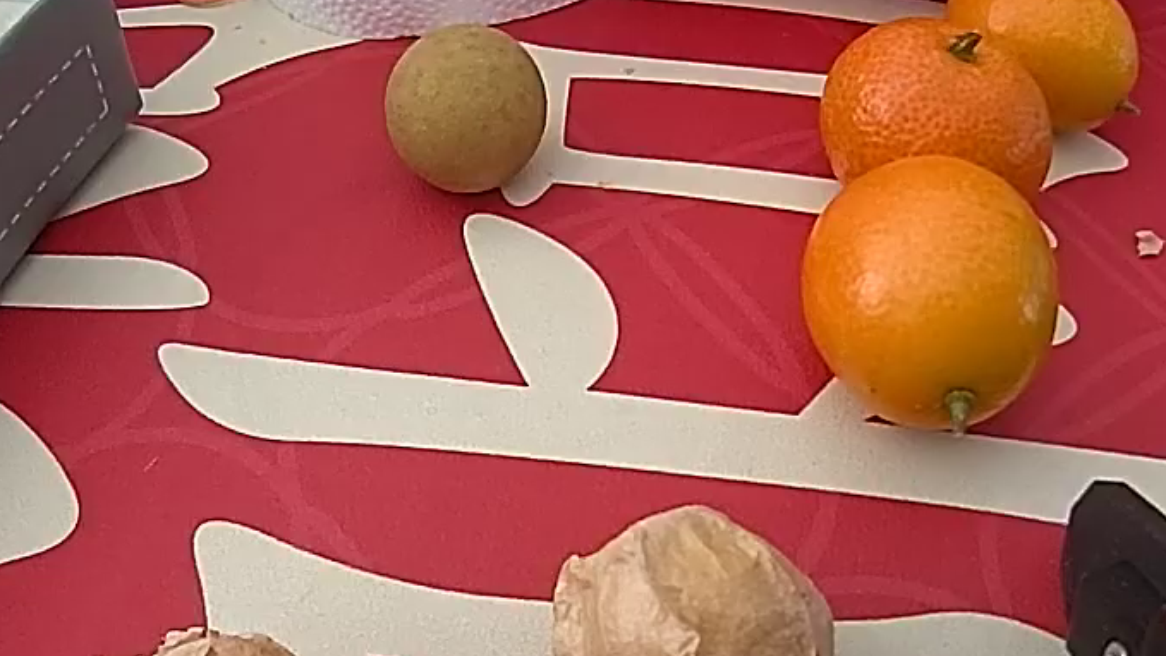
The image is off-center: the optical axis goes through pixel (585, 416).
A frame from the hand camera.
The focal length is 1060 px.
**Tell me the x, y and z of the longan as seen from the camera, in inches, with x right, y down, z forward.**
(-0.6, -1.9, 6.0)

